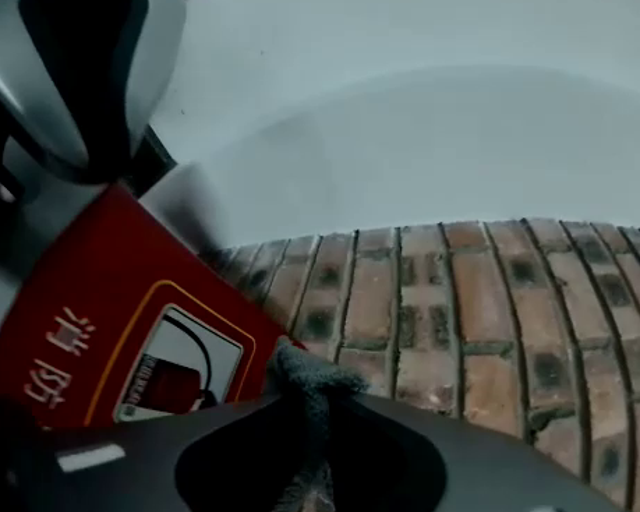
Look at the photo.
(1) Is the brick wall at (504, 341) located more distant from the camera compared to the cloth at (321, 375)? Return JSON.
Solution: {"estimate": true}
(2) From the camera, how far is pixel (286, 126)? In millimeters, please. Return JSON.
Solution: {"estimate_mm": 242}
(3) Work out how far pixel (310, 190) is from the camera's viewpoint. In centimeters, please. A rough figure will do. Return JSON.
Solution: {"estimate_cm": 30}
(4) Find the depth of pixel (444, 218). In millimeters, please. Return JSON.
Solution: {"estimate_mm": 270}
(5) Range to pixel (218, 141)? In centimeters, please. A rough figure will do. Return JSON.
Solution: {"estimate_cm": 44}
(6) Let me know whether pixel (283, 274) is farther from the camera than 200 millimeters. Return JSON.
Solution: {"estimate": true}
